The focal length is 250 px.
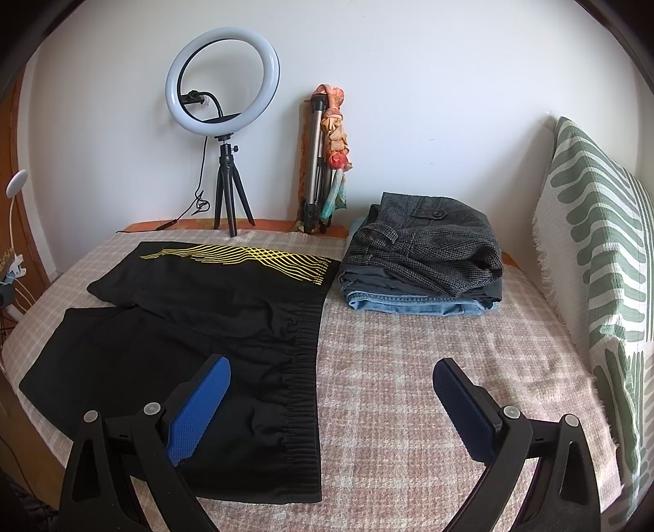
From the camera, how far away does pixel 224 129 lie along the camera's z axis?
406 mm

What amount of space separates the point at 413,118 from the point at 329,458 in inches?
23.37

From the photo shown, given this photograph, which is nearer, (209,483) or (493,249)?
(209,483)

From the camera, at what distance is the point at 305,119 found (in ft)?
1.508

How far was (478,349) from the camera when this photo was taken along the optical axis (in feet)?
0.947

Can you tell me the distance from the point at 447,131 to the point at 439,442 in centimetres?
56.5

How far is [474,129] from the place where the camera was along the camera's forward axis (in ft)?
1.366

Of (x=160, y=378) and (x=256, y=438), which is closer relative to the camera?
(x=256, y=438)

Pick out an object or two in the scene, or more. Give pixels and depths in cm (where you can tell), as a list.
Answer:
- green-striped pillow [601, 262]
- elastic waistband [303, 360]: 25.7 cm
- bed [429, 368]

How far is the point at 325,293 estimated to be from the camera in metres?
0.338

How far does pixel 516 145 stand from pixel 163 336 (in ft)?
2.559

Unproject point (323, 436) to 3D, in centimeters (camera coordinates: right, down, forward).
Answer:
(-0.6, 13.9, 20.0)

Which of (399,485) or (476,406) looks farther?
(399,485)

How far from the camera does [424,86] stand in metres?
0.385

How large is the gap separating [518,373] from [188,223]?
794 millimetres

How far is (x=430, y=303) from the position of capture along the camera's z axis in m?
0.334

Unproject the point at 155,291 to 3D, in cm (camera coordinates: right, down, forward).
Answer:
(-26.0, 1.2, 31.0)

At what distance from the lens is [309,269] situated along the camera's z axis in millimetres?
393
